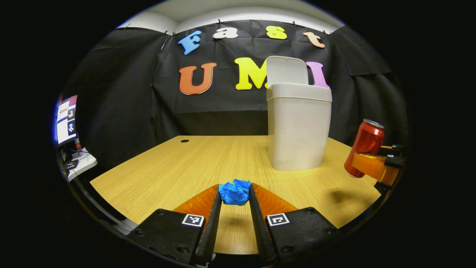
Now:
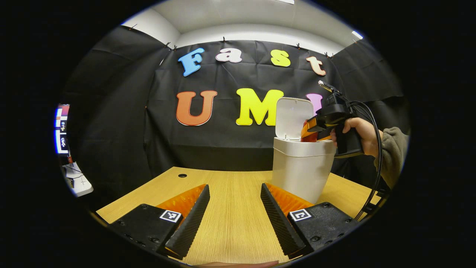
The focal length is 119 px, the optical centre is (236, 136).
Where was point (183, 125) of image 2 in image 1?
[186, 94]
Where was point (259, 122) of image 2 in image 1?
[258, 86]
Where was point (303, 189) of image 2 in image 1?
[299, 141]
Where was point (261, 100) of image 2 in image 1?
[259, 67]
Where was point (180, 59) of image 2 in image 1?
[179, 42]
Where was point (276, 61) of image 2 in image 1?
[272, 34]
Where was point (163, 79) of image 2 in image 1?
[165, 60]
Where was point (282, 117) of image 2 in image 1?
[273, 72]
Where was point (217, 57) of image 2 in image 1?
[214, 36]
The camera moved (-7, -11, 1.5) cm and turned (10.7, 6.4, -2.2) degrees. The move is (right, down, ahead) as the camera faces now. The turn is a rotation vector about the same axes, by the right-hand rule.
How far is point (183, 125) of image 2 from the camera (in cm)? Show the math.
In image 1: (186, 94)
Lens distortion: too large to triangulate
Estimated depth ≈ 68.4 cm
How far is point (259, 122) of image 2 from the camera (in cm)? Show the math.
In image 1: (258, 86)
Lens distortion: too large to triangulate
Estimated depth ≈ 70.9 cm
